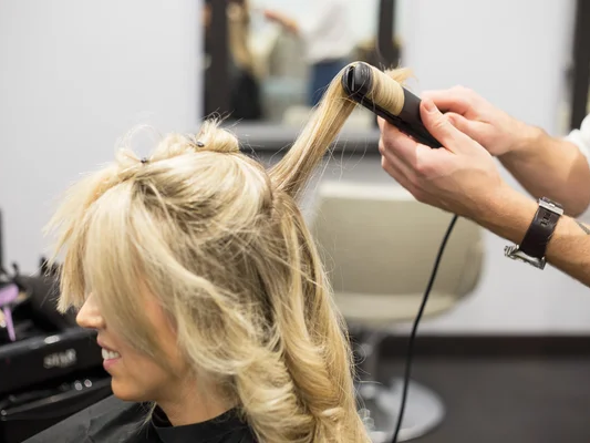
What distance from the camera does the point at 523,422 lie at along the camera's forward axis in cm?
270

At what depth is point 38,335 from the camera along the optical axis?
4.77 feet

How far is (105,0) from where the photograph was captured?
279 cm

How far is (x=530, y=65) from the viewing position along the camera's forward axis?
3031 millimetres

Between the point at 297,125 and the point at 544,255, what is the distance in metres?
2.09

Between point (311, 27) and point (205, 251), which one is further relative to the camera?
point (311, 27)

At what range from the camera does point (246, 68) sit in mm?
2976

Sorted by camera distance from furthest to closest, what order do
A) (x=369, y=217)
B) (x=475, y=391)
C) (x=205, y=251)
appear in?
(x=475, y=391)
(x=369, y=217)
(x=205, y=251)

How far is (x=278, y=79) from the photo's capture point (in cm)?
303

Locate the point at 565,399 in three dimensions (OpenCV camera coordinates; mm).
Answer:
(1032, 679, 2890)

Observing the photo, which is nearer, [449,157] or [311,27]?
[449,157]

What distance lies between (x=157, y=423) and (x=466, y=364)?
2329mm

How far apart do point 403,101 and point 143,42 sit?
6.72 ft

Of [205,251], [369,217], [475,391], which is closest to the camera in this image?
[205,251]

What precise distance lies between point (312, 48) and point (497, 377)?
1523 mm

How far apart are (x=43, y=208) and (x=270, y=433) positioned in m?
2.23

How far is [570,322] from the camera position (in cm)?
328

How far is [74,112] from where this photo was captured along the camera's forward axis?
9.39 feet

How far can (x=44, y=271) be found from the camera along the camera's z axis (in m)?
1.33

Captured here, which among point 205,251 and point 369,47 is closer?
point 205,251

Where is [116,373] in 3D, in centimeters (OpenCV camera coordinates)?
(-22, 19, 96)

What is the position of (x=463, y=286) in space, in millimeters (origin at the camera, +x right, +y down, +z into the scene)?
(583, 224, 2623)

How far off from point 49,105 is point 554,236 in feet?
7.43
